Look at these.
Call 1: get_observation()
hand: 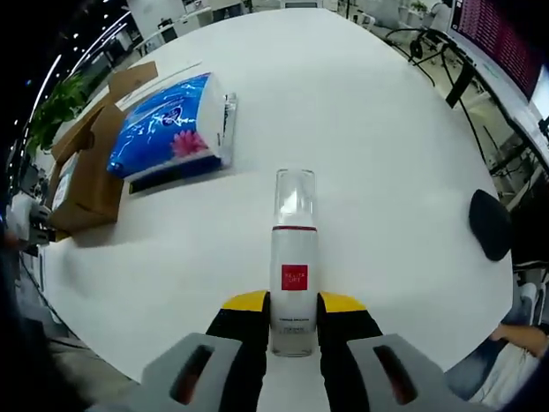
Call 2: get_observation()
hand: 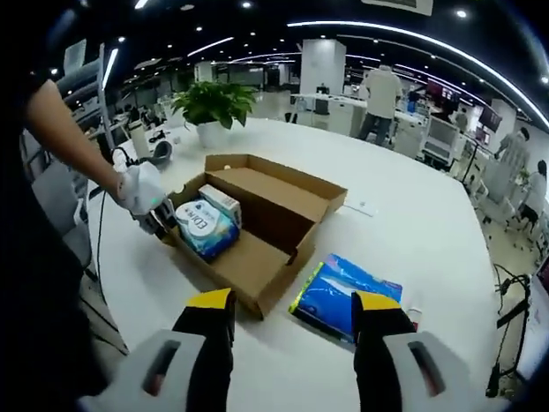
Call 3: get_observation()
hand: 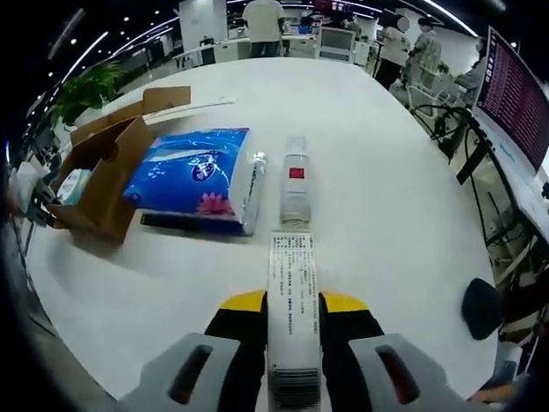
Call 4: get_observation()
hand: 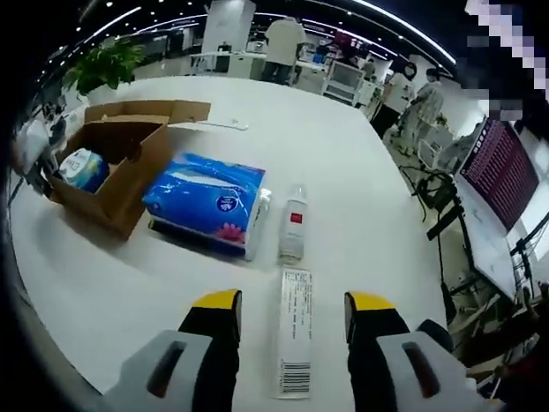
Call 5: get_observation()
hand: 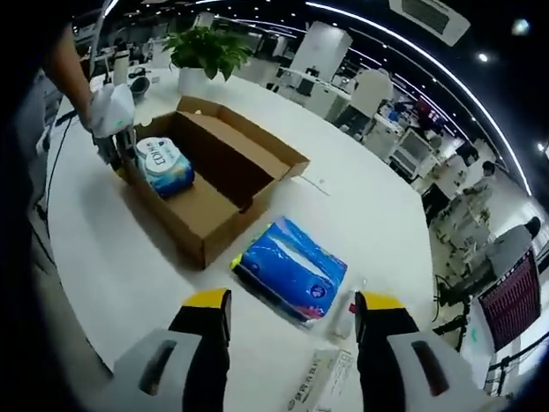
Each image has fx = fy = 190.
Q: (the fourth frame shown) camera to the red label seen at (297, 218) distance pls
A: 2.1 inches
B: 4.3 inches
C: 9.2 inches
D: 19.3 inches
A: C
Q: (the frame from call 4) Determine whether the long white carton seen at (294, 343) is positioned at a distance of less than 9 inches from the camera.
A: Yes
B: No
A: A
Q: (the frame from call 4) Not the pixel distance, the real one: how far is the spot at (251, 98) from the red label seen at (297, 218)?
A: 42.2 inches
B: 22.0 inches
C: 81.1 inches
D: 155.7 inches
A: B
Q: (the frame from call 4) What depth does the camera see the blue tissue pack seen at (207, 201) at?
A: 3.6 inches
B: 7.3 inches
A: B
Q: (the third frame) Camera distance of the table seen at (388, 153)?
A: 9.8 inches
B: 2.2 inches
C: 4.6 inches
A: A
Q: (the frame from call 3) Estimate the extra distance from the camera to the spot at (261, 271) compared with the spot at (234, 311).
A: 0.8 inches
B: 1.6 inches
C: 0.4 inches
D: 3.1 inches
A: D
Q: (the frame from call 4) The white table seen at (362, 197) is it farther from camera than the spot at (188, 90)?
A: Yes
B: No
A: B
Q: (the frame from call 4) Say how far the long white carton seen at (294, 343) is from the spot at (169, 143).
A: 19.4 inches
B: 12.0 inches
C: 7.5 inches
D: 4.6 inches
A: B
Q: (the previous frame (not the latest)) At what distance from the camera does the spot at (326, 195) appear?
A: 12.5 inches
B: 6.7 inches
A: A
